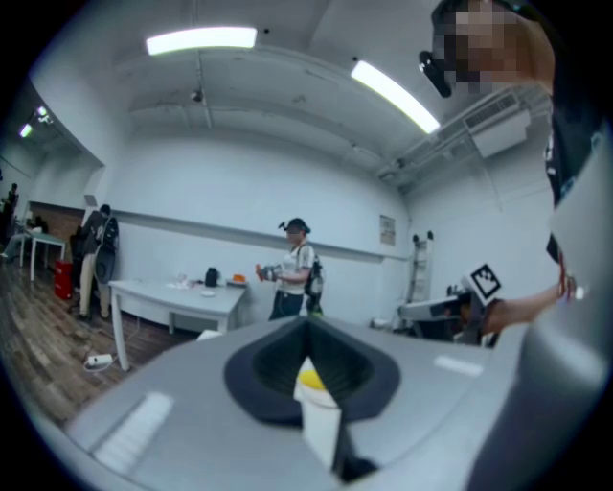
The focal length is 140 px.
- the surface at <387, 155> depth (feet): 7.2
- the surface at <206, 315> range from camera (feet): 2.5
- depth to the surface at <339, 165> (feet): 7.8
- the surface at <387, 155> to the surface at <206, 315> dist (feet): 10.8
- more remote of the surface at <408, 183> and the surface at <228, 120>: surface at <408, 183>
